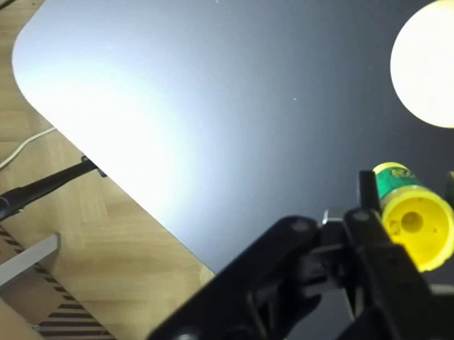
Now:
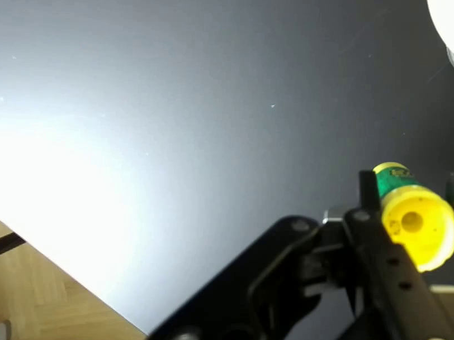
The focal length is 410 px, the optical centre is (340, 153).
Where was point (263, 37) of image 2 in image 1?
[291, 45]
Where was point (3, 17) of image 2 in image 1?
[102, 16]
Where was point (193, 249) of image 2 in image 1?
[229, 196]
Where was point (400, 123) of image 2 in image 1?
[389, 118]
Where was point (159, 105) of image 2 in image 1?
[211, 90]
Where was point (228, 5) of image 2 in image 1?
[267, 19]
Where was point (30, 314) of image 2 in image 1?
[77, 229]
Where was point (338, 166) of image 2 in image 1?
[339, 146]
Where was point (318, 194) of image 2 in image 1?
[323, 165]
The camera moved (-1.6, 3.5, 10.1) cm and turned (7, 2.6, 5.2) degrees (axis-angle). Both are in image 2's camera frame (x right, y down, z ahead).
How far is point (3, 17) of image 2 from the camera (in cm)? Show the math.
In image 1: (102, 16)
Lens distortion: small
With the camera's turn undone = (102, 16) rotated by (-7, -2.6, -5.2) degrees = (75, 89)
Shift in x = 75 − 3 = 72 px
Pixels from centre = 75 − 340 = -265 px
Depth = (focal length × move right − pixels from centre × move ahead) / shift = (410 × (-1.6) − (-265) × 10.1) / 72 = (-656 − (-2676.5)) / 72 = 2020.5 / 72 = 28.1 cm
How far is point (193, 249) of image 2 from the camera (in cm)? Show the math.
In image 1: (229, 196)
Lens distortion: small
With the camera's turn undone = (229, 196) rotated by (-7, -2.6, -5.2) degrees = (213, 260)
Shift in x = 213 − 193 = 20 px
Pixels from centre = 213 − 340 = -127 px
Depth = (focal length × move right − pixels from centre × move ahead) / shift = (410 × (-1.6) − (-127) × 10.1) / 20 = (-656 − (-1282.7)) / 20 = 626.7 / 20 = 31.3 cm
